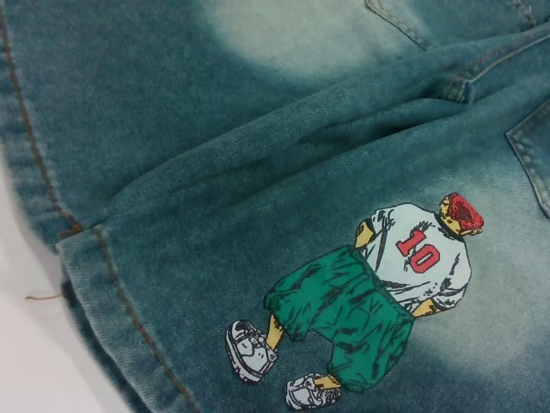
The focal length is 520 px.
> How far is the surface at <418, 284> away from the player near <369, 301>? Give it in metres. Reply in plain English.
The player near <369, 301> lies at a distance from the surface at <418, 284> of about 0.029 meters.
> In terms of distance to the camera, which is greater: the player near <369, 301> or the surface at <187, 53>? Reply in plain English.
Measured from the camera, the farther of the player near <369, 301> and the surface at <187, 53> is the surface at <187, 53>.
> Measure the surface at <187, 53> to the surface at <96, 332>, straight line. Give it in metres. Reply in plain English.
The vector from the surface at <187, 53> to the surface at <96, 332> has a length of 0.161 meters.
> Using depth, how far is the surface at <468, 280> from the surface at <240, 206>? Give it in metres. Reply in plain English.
Between the surface at <468, 280> and the surface at <240, 206>, the distance is 0.123 meters.
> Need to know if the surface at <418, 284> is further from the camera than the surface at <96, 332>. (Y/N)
Y
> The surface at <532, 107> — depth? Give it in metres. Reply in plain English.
The distance between the lens and the surface at <532, 107> is 0.340 meters.
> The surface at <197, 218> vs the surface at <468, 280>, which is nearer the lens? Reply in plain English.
Between the surface at <197, 218> and the surface at <468, 280>, the one that comes first in depth is the surface at <197, 218>.
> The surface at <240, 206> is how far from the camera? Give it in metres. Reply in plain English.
The depth of the surface at <240, 206> is 0.239 meters.
